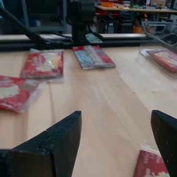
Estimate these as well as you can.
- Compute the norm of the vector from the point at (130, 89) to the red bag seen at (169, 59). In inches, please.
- ~8.4 in
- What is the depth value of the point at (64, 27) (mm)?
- I'd estimate 2774 mm.
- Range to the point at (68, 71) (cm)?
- 44.2 cm.
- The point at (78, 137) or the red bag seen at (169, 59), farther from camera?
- It would be the red bag seen at (169, 59).
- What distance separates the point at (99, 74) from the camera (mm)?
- Looks like 433 mm.
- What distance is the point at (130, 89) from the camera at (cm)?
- Close to 38.2 cm.
